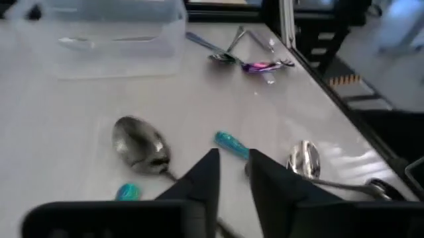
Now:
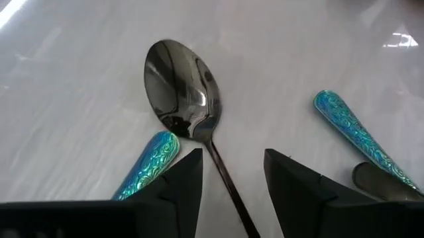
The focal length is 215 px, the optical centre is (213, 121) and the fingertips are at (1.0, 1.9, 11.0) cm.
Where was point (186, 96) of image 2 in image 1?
[149, 148]
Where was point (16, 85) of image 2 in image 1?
out of view
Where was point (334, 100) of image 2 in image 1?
[227, 135]
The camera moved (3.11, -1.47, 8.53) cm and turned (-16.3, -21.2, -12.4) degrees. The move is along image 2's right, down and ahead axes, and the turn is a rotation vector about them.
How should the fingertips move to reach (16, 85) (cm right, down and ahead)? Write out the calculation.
Same point in image 1: out of view, so can't triangulate
Depth ≈ 16.8 cm
Right of the camera ≈ -15.7 cm
Down from the camera ≈ -2.8 cm
Offset = (right, down, depth) - fingertips = (-15.7, -2.8, 16.8) - (1.0, 1.9, 11.0) = (-16.7, -4.7, 5.8) cm
Would closing now pinch that exact spot? no
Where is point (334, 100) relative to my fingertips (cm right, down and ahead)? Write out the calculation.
Same point in image 1: (227, 135)
Lens distortion: too large to triangulate
Depth ≈ 14.8 cm
Right of the camera = (x - centre x) × depth / focal length = (334 - 213) × 14.8 / 215 = 8.3 cm
Down from the camera = (y - centre y) × depth / focal length = (100 - 121) × 14.8 / 215 = -1.4 cm
Offset = (right, down, depth) - fingertips = (8.3, -1.4, 14.8) - (1.0, 1.9, 11.0) = (7.3, -3.3, 3.8) cm
Would closing now pinch that exact spot? no
